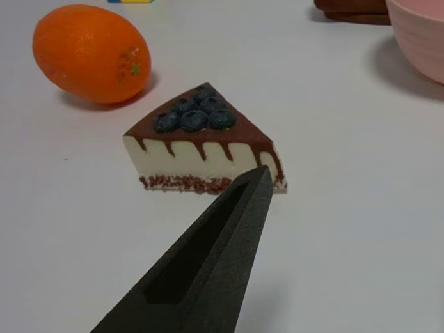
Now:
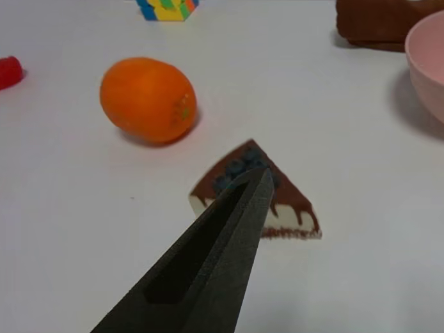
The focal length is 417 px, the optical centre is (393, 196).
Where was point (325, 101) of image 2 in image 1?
[298, 67]
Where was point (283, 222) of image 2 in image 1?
[240, 169]
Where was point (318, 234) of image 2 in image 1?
[283, 186]
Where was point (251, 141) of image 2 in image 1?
[206, 84]
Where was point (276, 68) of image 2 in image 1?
[247, 40]
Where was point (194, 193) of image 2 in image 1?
[129, 134]
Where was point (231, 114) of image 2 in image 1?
[192, 80]
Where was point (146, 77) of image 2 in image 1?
[88, 22]
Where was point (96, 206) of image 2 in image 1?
[19, 168]
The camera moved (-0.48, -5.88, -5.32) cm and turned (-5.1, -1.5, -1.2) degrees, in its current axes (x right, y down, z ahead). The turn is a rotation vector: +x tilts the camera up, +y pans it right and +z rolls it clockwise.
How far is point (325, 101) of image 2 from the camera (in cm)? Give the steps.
Match in image 1: (298, 67)
Lens distortion: small
Corrected for the turn = (298, 67) rotated by (5.1, 1.5, 1.2) degrees = (310, 24)
Parallax in y = 24 - 101 = -77 px
Pixels from centre = 24 - 196 = -172 px
Depth = (focal length · move down - pixels from centre · move ahead) / parallax = (417 · (-5.88) - (-172) · (-5.32)) / (-77) = (-2451.96 - 915.04) / (-77) = -3367 / (-77) = 43.7 cm
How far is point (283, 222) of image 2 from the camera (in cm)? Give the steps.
Match in image 1: (240, 169)
Lens distortion: small
Corrected for the turn = (240, 169) rotated by (5.1, 1.5, 1.2) degrees = (252, 129)
Parallax in y = 129 - 222 = -93 px
Pixels from centre = 129 - 196 = -67 px
Depth = (focal length · move down - pixels from centre · move ahead) / parallax = (417 · (-5.88) - (-67) · (-5.32)) / (-93) = (-2451.96 - 356.44) / (-93) = -2808.4 / (-93) = 30.2 cm
